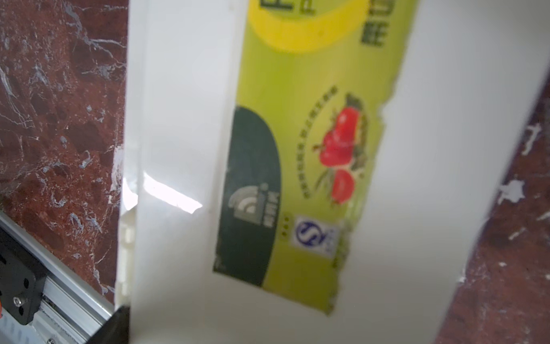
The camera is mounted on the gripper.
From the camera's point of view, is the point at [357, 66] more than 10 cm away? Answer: no
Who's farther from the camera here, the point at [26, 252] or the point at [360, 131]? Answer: point at [26, 252]
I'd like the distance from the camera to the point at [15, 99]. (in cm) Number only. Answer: 19.6
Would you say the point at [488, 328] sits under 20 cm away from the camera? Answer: yes
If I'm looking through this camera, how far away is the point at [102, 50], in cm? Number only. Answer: 16.7
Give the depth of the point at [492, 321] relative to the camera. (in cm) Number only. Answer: 15.1
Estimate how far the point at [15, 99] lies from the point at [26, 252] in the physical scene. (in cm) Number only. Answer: 13.0
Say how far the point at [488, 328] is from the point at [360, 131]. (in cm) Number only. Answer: 15.8
